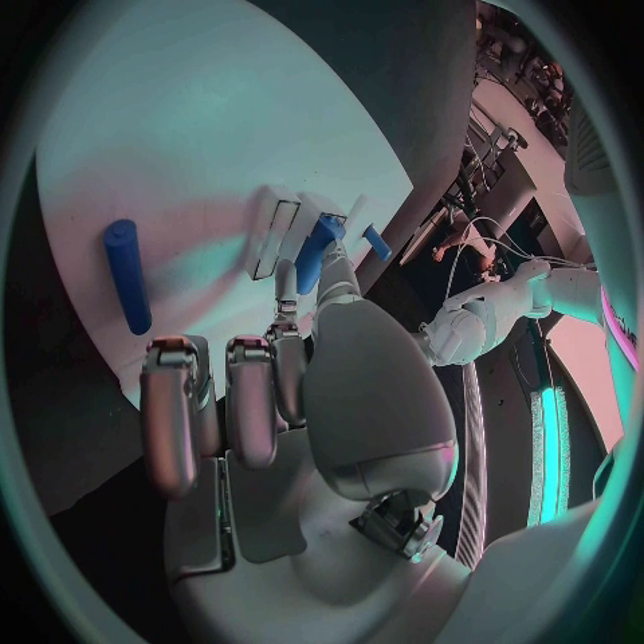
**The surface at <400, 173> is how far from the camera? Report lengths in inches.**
The depth is 7.6in.

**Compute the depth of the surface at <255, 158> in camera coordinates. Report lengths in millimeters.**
The depth is 77mm.

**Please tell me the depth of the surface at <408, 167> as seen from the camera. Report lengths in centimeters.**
I'd estimate 19.9cm.

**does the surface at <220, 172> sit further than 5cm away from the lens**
yes

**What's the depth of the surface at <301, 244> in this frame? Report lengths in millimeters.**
Looks like 134mm.

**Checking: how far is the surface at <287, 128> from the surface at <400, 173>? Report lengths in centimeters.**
About 18.8cm, straight-line.

